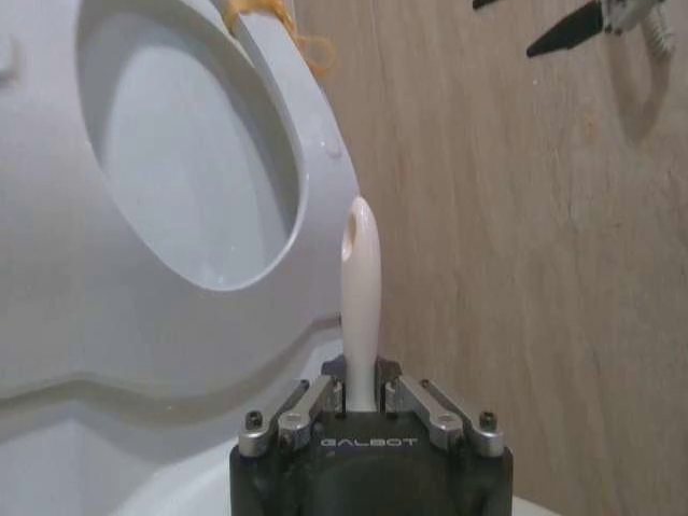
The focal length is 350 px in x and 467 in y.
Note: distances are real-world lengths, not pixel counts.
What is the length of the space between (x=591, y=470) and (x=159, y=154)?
2.306 ft

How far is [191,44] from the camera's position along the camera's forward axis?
17.05 inches

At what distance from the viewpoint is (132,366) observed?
26.2cm

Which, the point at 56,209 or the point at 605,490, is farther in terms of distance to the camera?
the point at 605,490

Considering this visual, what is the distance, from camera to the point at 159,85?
389 millimetres

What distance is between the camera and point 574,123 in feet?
1.838

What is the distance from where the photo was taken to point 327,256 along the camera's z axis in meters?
0.391

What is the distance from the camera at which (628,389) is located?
1.682 ft

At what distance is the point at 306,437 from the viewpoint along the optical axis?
0.121 meters

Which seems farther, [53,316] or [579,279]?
[579,279]

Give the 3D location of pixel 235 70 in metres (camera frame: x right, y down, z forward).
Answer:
(-0.140, -0.180, 0.444)

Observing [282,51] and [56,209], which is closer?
[56,209]

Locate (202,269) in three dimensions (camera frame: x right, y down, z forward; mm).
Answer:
(-149, 9, 365)

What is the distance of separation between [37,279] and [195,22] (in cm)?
31.4

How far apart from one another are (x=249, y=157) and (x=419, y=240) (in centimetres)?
43.2

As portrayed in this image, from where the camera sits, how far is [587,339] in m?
0.549

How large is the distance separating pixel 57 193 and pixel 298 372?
0.245 meters
